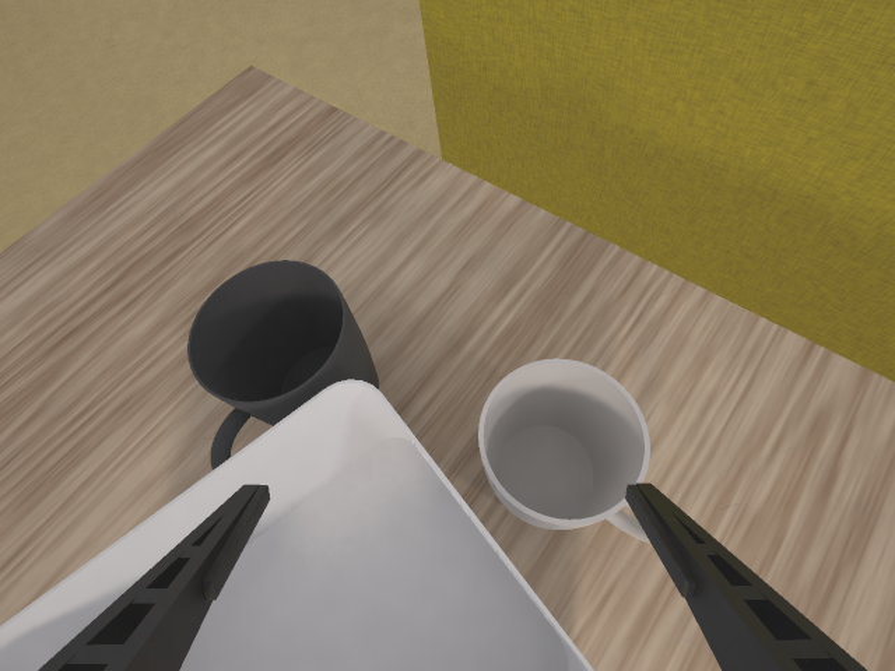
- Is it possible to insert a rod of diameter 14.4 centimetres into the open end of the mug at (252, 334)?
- nope
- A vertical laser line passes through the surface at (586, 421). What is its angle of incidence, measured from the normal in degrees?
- 84 degrees
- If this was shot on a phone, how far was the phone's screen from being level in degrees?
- 27 degrees
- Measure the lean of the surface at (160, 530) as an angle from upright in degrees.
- 0 degrees
